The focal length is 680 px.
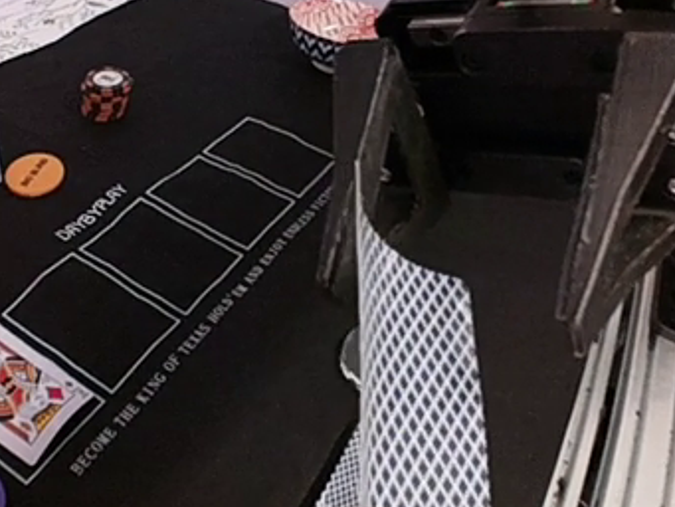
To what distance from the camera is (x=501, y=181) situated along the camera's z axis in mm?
220

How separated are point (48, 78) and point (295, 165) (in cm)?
26.3

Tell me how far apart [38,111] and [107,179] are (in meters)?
0.12

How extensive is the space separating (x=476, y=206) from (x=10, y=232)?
0.38 m

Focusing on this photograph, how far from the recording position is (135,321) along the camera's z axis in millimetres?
420

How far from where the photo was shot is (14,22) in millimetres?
669

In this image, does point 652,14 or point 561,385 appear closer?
point 652,14

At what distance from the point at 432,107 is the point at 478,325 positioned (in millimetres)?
283

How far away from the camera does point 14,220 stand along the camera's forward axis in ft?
1.51

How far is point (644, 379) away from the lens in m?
0.47

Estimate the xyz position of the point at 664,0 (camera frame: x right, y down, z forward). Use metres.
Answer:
(0.091, -0.069, 0.163)

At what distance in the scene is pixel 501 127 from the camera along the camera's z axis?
21.1 cm

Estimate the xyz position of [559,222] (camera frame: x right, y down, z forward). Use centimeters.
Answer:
(19.8, -2.6, 58.2)

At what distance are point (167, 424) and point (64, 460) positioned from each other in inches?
2.49

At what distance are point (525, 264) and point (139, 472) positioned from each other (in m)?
0.34

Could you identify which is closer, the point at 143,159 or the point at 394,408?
the point at 394,408

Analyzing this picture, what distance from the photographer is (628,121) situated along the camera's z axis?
14.8cm

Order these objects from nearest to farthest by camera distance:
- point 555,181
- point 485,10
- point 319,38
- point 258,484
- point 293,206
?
point 485,10
point 555,181
point 258,484
point 293,206
point 319,38

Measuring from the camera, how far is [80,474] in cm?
33.8

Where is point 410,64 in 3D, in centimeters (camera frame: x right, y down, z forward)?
(2.3, -6.1, 21.0)

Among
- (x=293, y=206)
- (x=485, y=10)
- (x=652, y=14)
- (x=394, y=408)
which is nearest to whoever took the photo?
(x=394, y=408)

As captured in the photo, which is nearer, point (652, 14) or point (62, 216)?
point (652, 14)

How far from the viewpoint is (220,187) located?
0.53 metres
